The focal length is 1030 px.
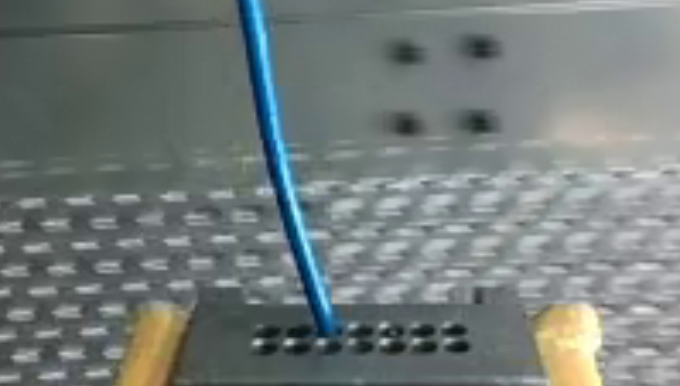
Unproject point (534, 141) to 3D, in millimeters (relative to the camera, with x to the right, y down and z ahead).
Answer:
(80, -21, 422)

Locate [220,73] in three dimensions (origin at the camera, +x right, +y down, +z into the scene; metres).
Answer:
(-0.048, -0.049, 0.417)

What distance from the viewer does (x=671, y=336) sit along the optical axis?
1.463 feet

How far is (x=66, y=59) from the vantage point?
418 mm

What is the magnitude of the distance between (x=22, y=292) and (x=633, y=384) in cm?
27.0

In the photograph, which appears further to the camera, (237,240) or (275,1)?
(237,240)

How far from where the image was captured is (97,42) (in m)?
0.415

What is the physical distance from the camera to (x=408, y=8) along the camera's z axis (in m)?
0.407

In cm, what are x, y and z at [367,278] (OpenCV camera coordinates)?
(1.2, 3.7, 44.2)

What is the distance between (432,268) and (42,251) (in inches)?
6.57

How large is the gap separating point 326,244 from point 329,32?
0.295ft

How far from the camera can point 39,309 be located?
0.450 meters

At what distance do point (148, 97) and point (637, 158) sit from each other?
0.664 ft

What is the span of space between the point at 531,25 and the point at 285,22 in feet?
0.321

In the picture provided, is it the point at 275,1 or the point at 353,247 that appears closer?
the point at 275,1

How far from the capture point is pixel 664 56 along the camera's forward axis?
41.0 cm

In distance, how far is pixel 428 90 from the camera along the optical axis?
41.7 cm

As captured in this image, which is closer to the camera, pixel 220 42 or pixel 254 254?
pixel 220 42

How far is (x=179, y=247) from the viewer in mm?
439

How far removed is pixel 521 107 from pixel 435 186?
0.157 ft

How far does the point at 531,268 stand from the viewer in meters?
0.438
